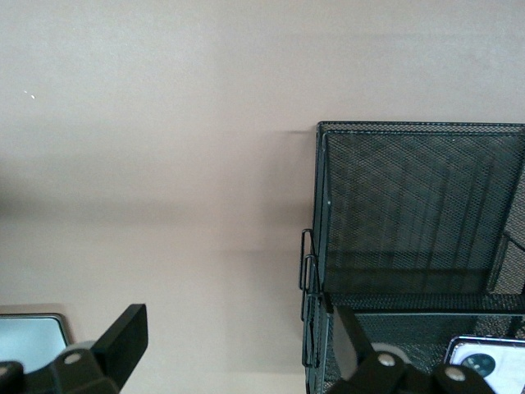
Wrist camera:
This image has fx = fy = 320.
the phone located at [496, 359] forward offset from the fingertips along the gripper's axis:
4.5 inches
lateral gap from the fingertips to the phone located at [496, 359]:
right 8.9 inches
Cam view up-or-down from the gripper's centerline for the phone located at [496, 359]:
down
